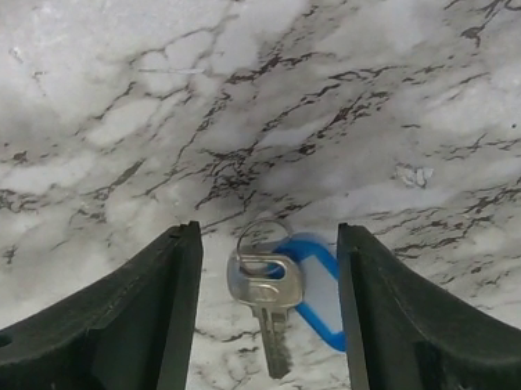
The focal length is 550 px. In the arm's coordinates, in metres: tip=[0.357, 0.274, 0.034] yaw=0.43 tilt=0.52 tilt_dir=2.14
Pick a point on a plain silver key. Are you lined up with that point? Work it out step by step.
Plain silver key: pixel (270, 296)
Spot straight below the gripper: (273, 212)
Offset right in the image ≈ -0.002 m
Offset up in the image ≈ -0.030 m
Image right, in the arm's axes = (cos(yaw), sin(yaw)) = (cos(0.43), sin(0.43)) = (0.909, 0.417)
Image up, in the arm's axes = (-sin(yaw), cos(yaw)) = (-0.417, 0.909)
Move = offset right * image right + offset up * image up = -0.002 * (0.909, 0.417) + (-0.030) * (-0.417, 0.909) = (0.011, -0.028) m
New position = tip + move = (0.357, 0.274) + (0.011, -0.028) = (0.368, 0.246) m
Length of the move = sqrt(0.011^2 + (-0.028)^2) = 0.030 m
Lined up (within 0.02 m)? 0.030 >= 0.02, so no
